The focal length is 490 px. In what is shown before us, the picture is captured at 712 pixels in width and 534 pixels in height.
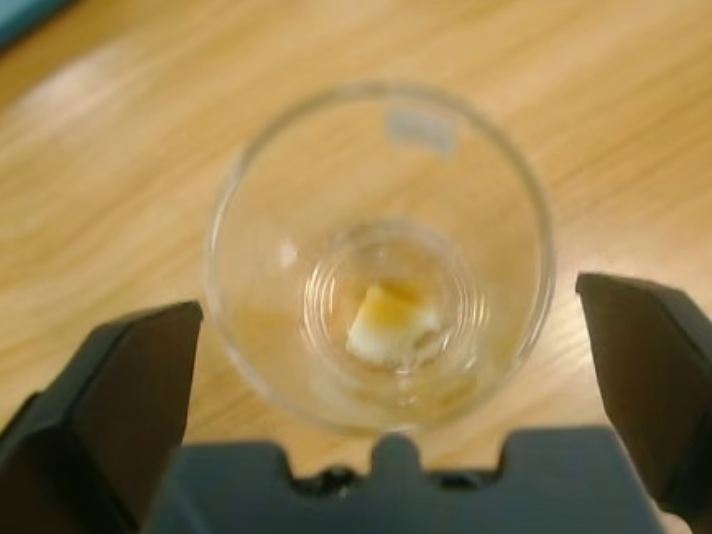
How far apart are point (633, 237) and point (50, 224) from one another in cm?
22.0

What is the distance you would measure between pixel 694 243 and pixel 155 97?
0.21m

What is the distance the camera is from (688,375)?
7.5 centimetres

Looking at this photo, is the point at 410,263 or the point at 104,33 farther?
the point at 104,33

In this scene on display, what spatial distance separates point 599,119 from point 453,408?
12.0cm

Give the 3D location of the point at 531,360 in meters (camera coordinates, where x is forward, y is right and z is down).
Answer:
(0.172, 0.064, 0.034)

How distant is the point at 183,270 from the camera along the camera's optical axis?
190 mm

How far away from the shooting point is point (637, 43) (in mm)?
191

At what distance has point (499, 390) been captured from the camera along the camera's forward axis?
0.17 meters

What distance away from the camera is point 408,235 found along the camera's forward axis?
18.4 cm

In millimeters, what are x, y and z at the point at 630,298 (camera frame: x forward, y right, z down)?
(95, 55, 6)

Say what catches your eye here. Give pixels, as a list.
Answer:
- glass (380,255)

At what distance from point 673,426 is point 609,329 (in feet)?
0.09

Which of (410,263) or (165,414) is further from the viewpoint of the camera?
(410,263)

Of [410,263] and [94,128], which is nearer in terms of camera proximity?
[410,263]

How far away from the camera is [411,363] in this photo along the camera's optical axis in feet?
0.57

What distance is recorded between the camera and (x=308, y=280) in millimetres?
184

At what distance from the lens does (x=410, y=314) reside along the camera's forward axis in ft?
0.58
